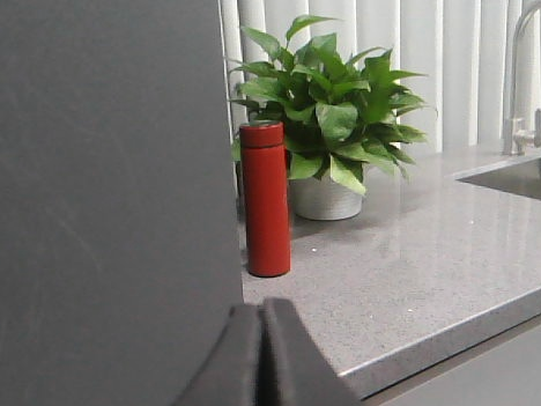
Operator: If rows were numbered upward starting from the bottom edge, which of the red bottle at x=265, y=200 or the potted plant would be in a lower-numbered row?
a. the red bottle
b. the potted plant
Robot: a.
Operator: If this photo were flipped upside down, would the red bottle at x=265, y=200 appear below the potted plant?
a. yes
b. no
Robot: b.
